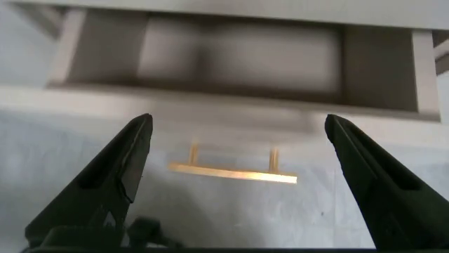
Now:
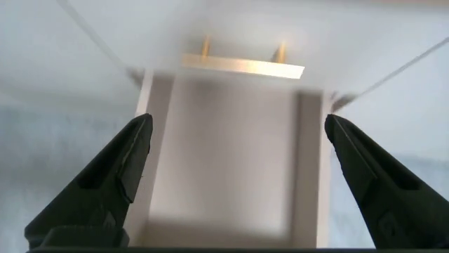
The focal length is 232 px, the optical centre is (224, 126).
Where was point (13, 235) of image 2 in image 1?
out of view
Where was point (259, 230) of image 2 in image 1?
out of view
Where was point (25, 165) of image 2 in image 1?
out of view
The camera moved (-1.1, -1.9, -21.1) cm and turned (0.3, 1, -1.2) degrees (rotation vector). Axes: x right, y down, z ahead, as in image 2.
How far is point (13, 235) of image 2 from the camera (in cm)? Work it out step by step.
In image 1: out of view, so can't triangulate
Depth ≈ 87.5 cm
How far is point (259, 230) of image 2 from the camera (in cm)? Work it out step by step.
In image 1: out of view, so can't triangulate
Depth ≈ 51.7 cm
